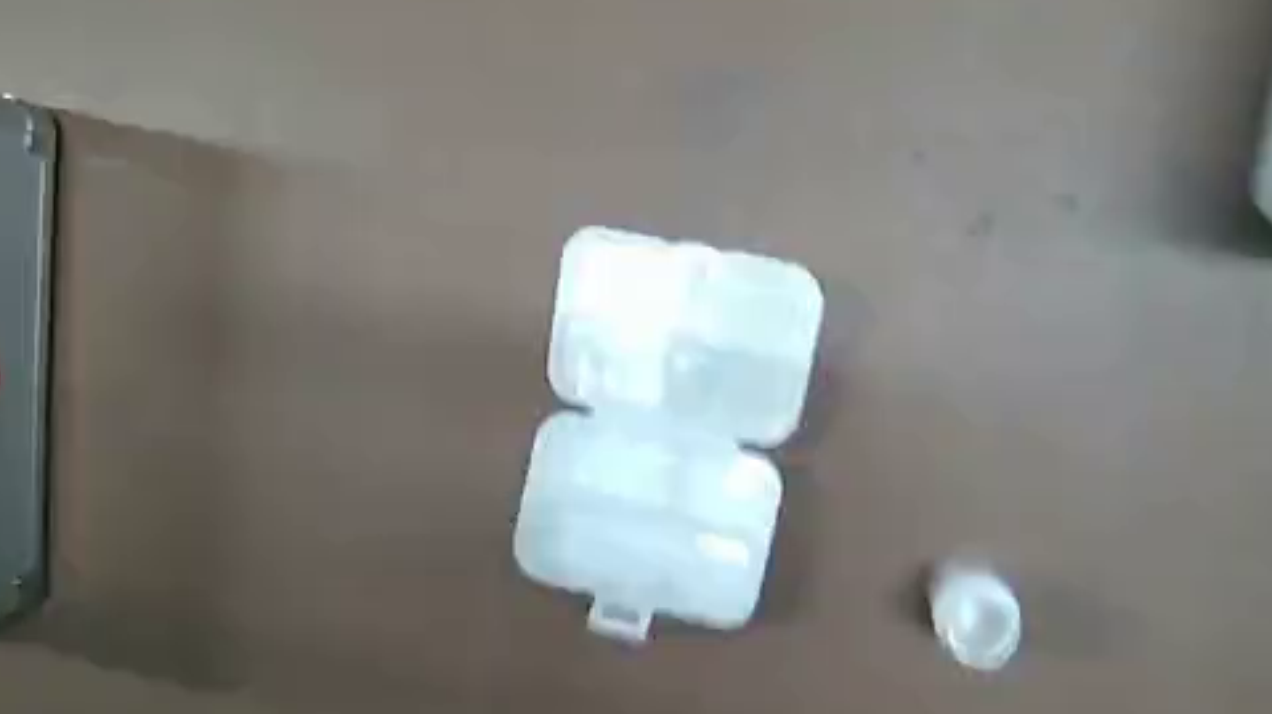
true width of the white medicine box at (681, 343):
0.10 m
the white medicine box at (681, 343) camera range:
0.43 m
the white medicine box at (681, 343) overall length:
0.17 m
